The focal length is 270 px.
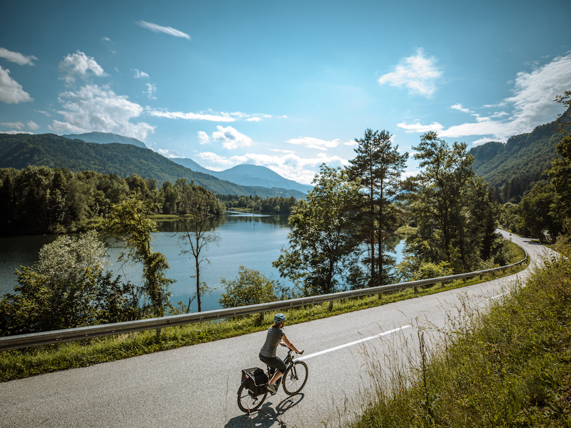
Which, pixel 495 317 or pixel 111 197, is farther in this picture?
pixel 111 197

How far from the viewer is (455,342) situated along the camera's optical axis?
494 centimetres

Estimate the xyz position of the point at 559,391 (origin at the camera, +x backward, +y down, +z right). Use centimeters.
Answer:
(-306, 204, 314)

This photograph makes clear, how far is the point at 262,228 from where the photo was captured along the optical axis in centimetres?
7877

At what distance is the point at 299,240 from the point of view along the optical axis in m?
21.8

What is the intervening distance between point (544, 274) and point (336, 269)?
15.4m

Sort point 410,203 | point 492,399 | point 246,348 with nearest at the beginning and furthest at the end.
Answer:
point 492,399 → point 246,348 → point 410,203

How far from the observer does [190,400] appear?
4.45 m

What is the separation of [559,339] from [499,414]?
2.29 meters

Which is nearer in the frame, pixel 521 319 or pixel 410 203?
pixel 521 319

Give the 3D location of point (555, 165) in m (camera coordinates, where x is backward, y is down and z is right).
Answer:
(-29.34, -5.26, 29.59)

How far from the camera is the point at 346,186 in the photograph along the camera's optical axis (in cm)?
2111

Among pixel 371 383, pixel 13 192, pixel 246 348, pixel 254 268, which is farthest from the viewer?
pixel 13 192

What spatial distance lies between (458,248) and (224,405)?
2772 cm

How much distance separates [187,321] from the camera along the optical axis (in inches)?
278

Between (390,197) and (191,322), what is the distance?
17425mm

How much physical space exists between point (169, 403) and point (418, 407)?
12.5 feet

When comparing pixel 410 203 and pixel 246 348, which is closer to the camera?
pixel 246 348

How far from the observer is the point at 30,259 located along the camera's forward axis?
3024 centimetres

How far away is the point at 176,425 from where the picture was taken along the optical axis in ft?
12.8

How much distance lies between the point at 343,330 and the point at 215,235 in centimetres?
1401

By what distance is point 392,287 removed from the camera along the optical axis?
12.2 m

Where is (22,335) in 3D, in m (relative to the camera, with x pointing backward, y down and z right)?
(-5.31, 2.45, -5.28)
